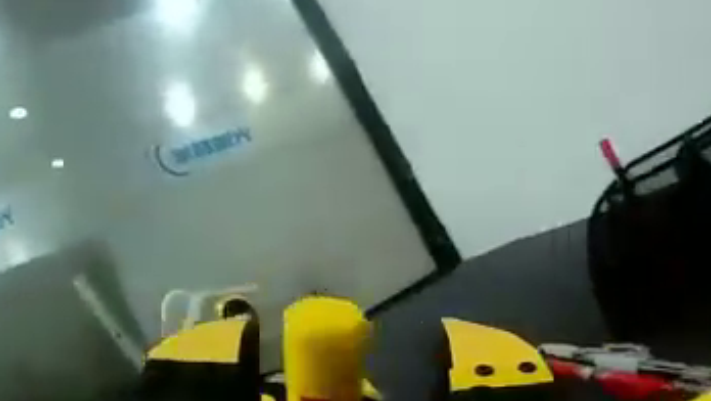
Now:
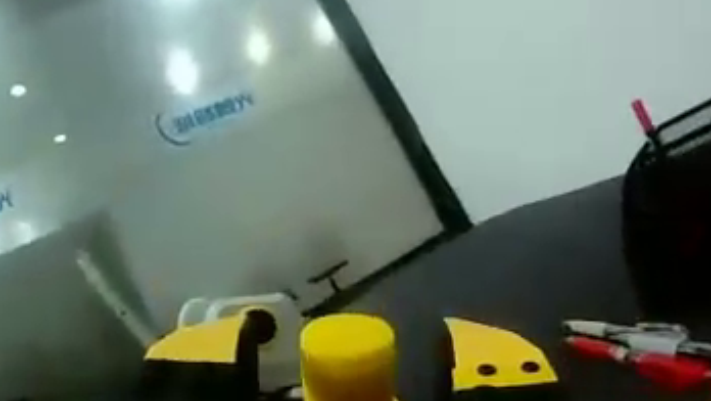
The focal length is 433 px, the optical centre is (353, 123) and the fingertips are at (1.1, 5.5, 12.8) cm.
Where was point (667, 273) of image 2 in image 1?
[634, 300]
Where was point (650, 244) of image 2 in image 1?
[615, 273]
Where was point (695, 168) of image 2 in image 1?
[660, 203]
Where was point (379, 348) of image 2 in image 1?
[359, 324]
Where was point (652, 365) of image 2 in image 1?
[615, 381]
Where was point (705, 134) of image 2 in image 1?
[667, 169]
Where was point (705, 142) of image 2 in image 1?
[669, 177]
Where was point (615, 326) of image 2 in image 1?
[583, 348]
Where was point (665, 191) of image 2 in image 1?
[631, 225]
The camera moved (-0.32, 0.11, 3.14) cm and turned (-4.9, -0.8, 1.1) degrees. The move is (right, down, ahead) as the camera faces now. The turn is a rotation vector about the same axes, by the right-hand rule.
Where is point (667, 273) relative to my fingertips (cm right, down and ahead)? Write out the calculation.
In image 1: (634, 300)
Lens distortion: too large to triangulate
Depth by eye ≈ 24.4 cm
Right of the camera ≈ 23.1 cm
Down from the camera ≈ 11.1 cm
Offset = (right, down, depth) - fingertips = (23.1, 11.1, 24.4) - (1.1, 5.5, 12.8) = (22.0, 5.6, 11.6) cm
Is that point where the fingertips would close? no
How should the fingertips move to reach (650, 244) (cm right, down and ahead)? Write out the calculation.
In image 1: (615, 273)
Lens distortion: too large to triangulate
Depth by eye ≈ 24.9 cm
Right of the camera ≈ 21.3 cm
Down from the camera ≈ 8.7 cm
Offset = (right, down, depth) - fingertips = (21.3, 8.7, 24.9) - (1.1, 5.5, 12.8) = (20.2, 3.2, 12.1) cm
Is that point where the fingertips would close? no
